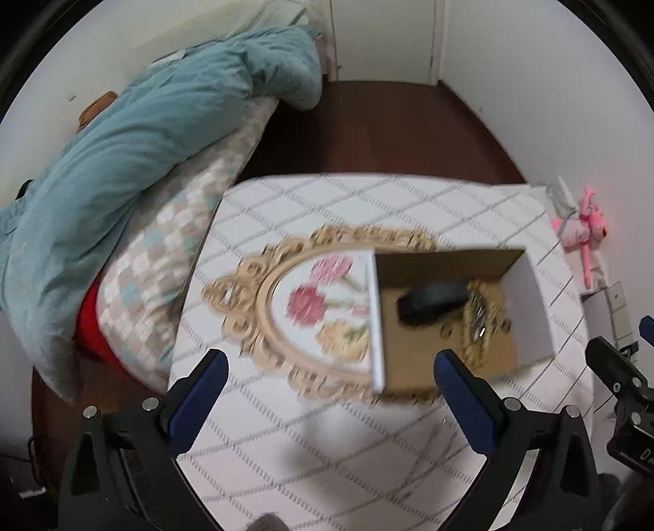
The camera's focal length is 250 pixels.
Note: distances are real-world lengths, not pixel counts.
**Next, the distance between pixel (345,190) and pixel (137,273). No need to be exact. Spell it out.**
Three hundred twenty-eight millimetres

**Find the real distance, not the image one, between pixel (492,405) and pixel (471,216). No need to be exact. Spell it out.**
Three hundred twenty-seven millimetres

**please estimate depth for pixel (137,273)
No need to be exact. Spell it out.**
Two hundred seventy-nine millimetres

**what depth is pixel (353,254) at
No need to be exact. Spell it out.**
Three hundred two millimetres

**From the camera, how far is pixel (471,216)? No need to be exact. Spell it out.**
Three hundred nineteen millimetres

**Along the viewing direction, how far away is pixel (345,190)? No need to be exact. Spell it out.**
Three hundred fifty-five millimetres

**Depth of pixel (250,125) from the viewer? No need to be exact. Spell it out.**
Five hundred seventeen millimetres

